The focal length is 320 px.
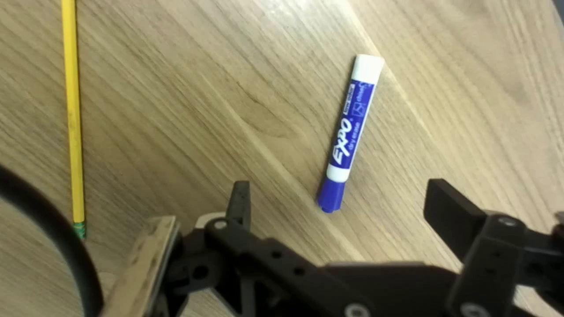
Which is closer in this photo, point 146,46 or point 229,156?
point 146,46

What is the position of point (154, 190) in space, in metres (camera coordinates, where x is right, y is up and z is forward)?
(-0.101, -0.025, 0.253)

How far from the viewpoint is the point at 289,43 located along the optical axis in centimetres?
22.8

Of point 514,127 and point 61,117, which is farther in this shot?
point 514,127

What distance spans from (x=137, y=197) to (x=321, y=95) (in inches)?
6.42

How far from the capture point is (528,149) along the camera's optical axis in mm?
287

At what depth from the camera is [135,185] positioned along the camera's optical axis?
249 millimetres

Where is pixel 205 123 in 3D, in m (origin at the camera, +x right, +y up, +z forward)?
(-0.057, 0.027, 0.239)

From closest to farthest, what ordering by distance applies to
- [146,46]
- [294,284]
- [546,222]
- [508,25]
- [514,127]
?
1. [294,284]
2. [146,46]
3. [508,25]
4. [514,127]
5. [546,222]

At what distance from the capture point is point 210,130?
242 mm

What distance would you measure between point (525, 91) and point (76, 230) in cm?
37.8

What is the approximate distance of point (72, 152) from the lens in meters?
0.23

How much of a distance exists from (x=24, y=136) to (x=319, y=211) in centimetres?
22.7

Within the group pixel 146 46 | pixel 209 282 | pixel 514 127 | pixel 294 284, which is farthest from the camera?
pixel 514 127

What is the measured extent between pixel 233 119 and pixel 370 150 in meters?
0.11

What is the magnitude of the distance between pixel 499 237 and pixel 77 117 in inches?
9.81

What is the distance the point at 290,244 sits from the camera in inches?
11.30

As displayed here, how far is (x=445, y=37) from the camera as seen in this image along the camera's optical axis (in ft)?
0.79

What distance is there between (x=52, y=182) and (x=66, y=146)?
32mm

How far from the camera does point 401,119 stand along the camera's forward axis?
0.851 feet

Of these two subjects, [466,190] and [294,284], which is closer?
[294,284]

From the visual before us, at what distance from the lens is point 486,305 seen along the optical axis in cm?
7.0

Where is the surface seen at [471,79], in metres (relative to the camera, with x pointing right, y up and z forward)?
(0.149, 0.064, 0.256)
